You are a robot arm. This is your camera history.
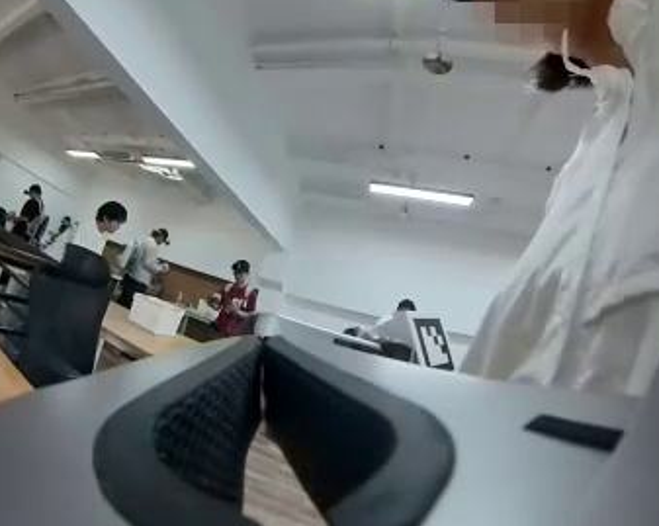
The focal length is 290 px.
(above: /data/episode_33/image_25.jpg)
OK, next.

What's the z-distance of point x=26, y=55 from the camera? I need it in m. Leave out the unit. 2.29
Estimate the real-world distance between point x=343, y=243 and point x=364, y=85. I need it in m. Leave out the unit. 2.54
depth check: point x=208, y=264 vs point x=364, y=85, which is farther point x=208, y=264
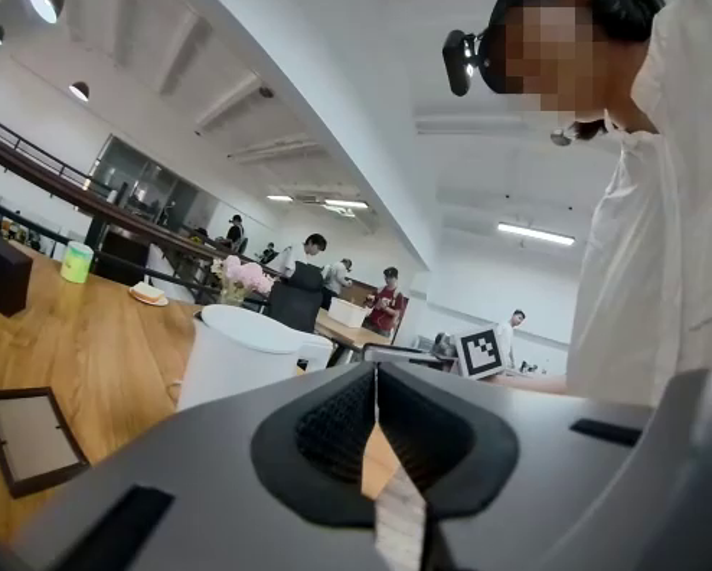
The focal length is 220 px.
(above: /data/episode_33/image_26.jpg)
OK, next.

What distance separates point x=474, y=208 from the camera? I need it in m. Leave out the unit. 3.48
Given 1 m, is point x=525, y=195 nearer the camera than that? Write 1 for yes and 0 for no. 0
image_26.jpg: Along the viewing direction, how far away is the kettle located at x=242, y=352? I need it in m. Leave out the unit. 0.22
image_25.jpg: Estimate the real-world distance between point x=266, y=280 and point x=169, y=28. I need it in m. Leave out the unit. 3.91
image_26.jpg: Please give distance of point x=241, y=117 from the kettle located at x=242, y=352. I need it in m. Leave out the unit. 5.34
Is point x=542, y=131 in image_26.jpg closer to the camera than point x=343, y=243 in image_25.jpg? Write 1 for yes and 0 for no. 1
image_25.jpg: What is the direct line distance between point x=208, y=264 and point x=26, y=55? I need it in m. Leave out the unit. 4.84
